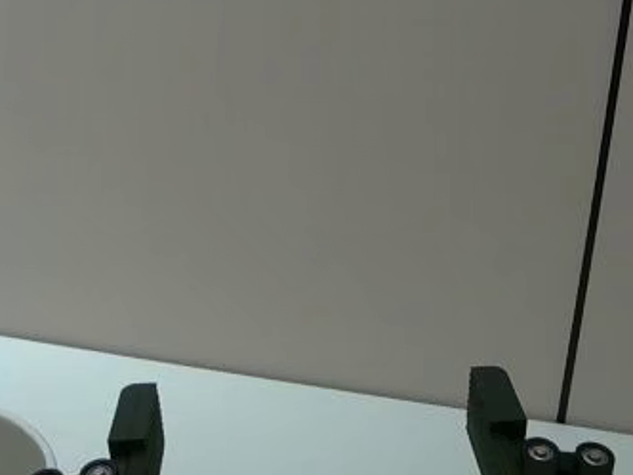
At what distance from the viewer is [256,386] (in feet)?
1.460

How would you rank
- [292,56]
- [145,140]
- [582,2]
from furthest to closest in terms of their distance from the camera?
[145,140]
[292,56]
[582,2]

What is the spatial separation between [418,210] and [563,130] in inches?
3.28

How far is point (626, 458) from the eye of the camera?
0.405 metres

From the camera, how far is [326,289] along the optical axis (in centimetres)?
42.8

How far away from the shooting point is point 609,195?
0.369 m

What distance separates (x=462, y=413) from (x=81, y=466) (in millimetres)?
207

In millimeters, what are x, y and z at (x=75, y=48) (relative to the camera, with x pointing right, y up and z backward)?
(-132, 103, -400)

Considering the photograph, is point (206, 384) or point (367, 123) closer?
point (367, 123)

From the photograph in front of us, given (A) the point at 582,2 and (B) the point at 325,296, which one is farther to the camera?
(B) the point at 325,296

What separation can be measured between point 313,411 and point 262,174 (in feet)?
0.444

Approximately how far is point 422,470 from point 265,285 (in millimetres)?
130

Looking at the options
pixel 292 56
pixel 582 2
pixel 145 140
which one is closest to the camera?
pixel 582 2

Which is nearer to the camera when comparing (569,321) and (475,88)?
(475,88)

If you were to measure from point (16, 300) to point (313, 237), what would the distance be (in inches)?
8.09

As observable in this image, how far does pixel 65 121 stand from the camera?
420 mm

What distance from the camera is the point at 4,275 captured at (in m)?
0.475

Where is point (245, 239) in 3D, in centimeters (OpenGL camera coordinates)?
(-4.1, -0.1, -42.6)

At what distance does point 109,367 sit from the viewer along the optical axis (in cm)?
45.9

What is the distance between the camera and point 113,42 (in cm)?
39.4

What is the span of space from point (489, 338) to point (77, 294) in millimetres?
249

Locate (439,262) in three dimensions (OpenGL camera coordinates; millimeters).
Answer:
(66, -13, -406)

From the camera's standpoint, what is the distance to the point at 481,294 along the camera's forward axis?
1.343ft
